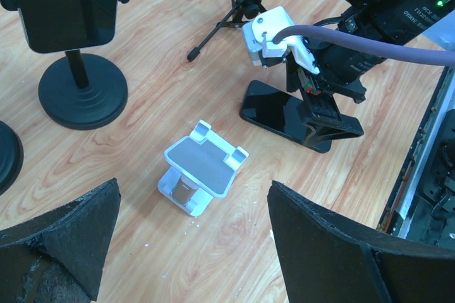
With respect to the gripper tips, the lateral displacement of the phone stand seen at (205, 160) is 1.0 cm to the right.
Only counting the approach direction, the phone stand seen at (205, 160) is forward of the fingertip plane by 8.1 cm.
